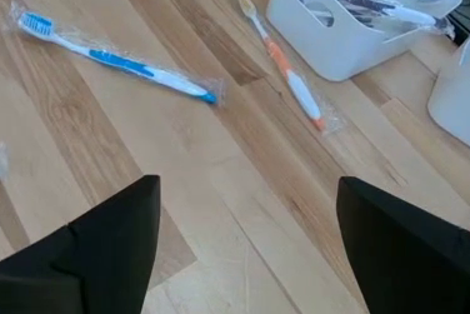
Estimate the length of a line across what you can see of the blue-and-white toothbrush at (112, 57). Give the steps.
Actual size ≈ 18.2 cm
Endpoints: (19, 17), (214, 102)
Apparent size = √((214 − 19)² + (102 − 17)²) = 213 px
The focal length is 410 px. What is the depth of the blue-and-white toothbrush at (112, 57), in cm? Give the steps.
Depth = focal length × actual size / apparent size = 410 × 18.2 / 213 = 35.0 cm
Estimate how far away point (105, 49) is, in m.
0.369
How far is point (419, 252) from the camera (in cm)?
7.1
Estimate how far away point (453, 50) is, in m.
0.549
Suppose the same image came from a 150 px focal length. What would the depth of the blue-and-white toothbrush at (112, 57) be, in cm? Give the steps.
Depth = focal length × actual size / apparent size = 150 × 18.2 / 213 = 12.8 cm
